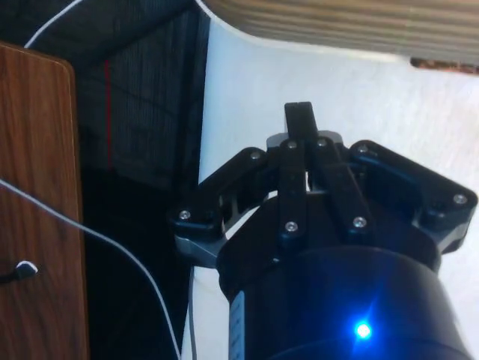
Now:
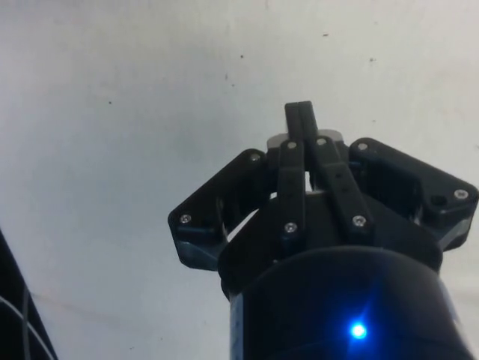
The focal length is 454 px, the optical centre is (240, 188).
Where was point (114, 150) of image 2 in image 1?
hidden
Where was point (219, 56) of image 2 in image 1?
out of view
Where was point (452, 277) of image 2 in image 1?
out of view
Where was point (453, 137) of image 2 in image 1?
out of view
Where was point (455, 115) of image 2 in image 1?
out of view
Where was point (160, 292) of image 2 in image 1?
hidden
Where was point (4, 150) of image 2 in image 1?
hidden
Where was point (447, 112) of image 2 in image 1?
out of view
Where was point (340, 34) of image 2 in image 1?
out of view
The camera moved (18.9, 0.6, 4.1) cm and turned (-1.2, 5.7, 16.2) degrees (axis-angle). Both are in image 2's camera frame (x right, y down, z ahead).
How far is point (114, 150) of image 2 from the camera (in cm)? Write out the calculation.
In image 1: hidden, so can't triangulate
Estimated depth ≈ 46.7 cm
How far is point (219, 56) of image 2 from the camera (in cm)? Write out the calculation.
In image 1: out of view, so can't triangulate
Estimated depth ≈ 39.9 cm
